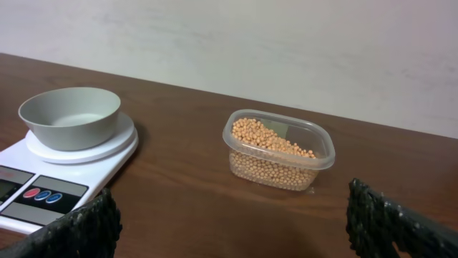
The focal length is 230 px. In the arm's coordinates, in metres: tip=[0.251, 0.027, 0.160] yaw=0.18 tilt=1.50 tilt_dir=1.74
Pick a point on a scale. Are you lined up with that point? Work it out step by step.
Scale: pixel (53, 179)
Spot straight below the gripper: below the image
Offset right in the image ≈ -0.196 m
Offset up in the image ≈ 0.150 m
Image right, in the arm's axes = (cos(yaw), sin(yaw)) = (cos(0.18), sin(0.18)) = (0.984, 0.179)
Image up, in the arm's axes = (-sin(yaw), cos(yaw)) = (-0.179, 0.984)
Move = offset right × image right + offset up × image up = -0.196 × (0.984, 0.179) + 0.150 × (-0.179, 0.984) = (-0.220, 0.113) m
Goal = tip + move = (0.251, 0.027) + (-0.220, 0.113) = (0.031, 0.140) m
Length of the move = √((-0.220)² + 0.113²) = 0.247 m
Lined up (within 0.02 m)? 0.247 ≥ 0.02, so no
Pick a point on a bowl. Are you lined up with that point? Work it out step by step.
Bowl: pixel (69, 115)
Spot straight below the gripper: below the image
Offset right in the image ≈ -0.237 m
Offset up in the image ≈ 0.259 m
Image right, in the arm's axes = (cos(yaw), sin(yaw)) = (cos(0.18), sin(0.18)) = (0.984, 0.179)
Image up, in the arm's axes = (-sin(yaw), cos(yaw)) = (-0.179, 0.984)
Move = offset right × image right + offset up × image up = -0.237 × (0.984, 0.179) + 0.259 × (-0.179, 0.984) = (-0.280, 0.212) m
Goal = tip + move = (0.251, 0.027) + (-0.280, 0.212) = (-0.029, 0.239) m
Length of the move = √((-0.280)² + 0.212²) = 0.351 m
Lined up (within 0.02 m)? 0.351 ≥ 0.02, so no
